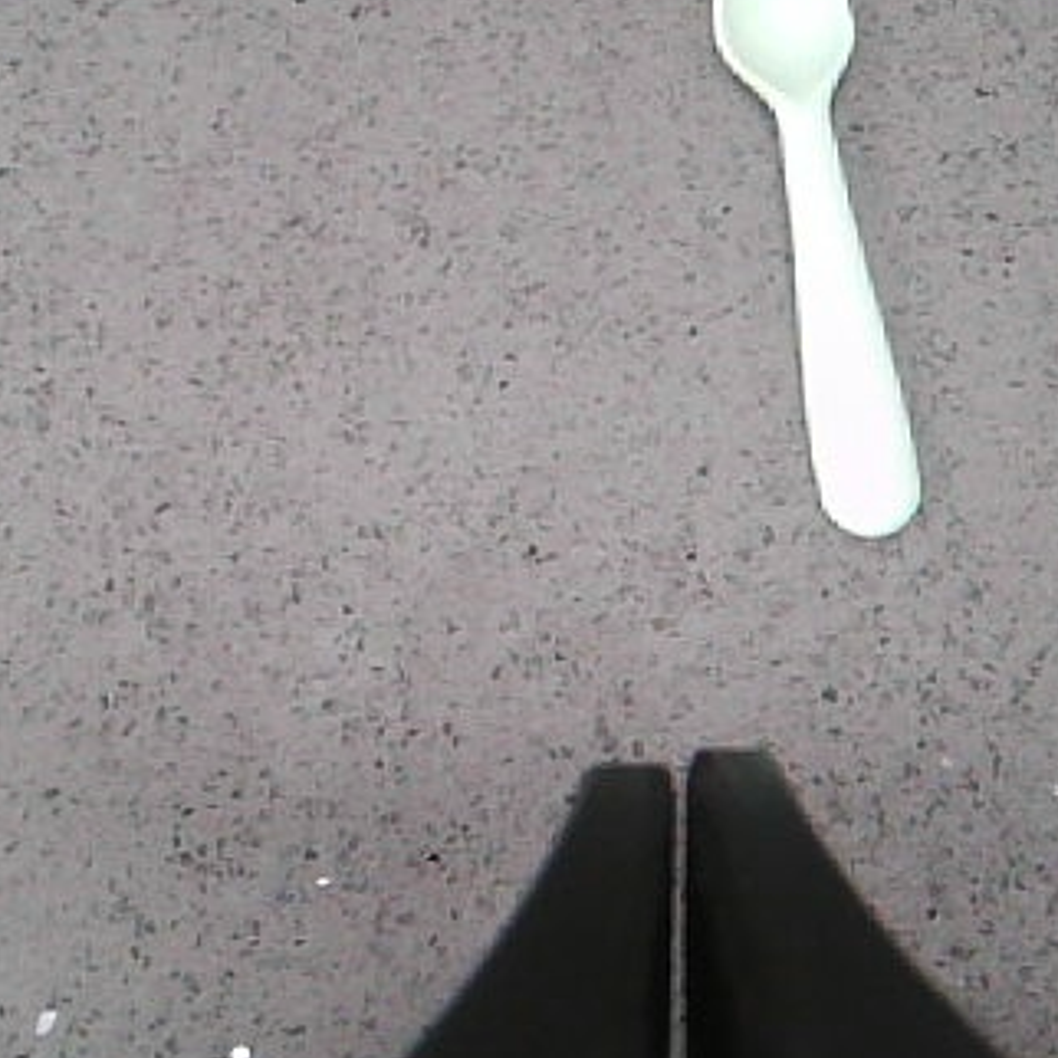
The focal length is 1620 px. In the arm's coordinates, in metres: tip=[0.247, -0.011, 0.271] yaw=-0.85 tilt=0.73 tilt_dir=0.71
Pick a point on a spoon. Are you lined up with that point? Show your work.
Spoon: at (823, 202)
Going straight down, the gripper lands at: (639, 978)
Error right in the image ≈ 0.040 m
Error up in the image ≈ 0.163 m
Image right, in the arm's axes = (cos(yaw), sin(yaw)) = (cos(-0.85), sin(-0.85)) = (0.660, -0.751)
Image up, in the arm's axes = (-sin(yaw), cos(yaw)) = (0.751, 0.660)
Move = error right * image right + error up * image up = 0.040 * (0.660, -0.751) + 0.163 * (0.751, 0.660) = (0.149, 0.078) m
New position = tip + move = (0.247, -0.011) + (0.149, 0.078) = (0.396, 0.067) m
Distance to move = sqrt(0.149^2 + 0.078^2) = 0.168 m
Lined up (within 0.02 m)? 0.168 >= 0.02, so no
